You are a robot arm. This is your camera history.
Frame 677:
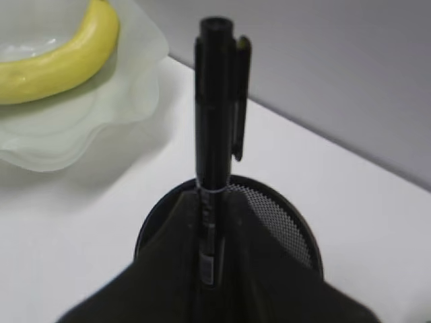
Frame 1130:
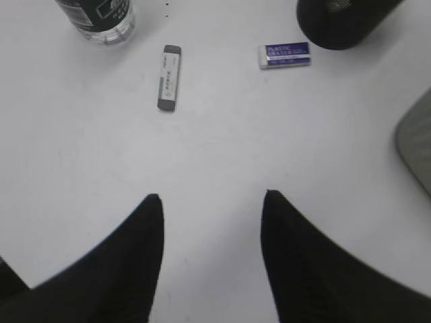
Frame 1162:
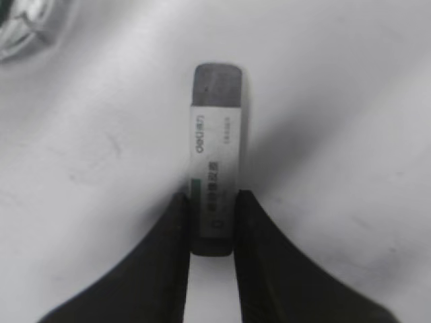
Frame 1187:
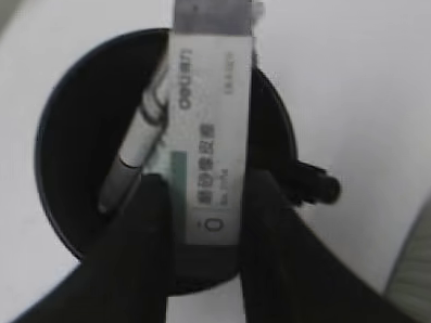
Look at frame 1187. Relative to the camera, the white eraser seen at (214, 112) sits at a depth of 0.102 metres.
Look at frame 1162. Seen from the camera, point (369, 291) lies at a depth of 0.139 metres.
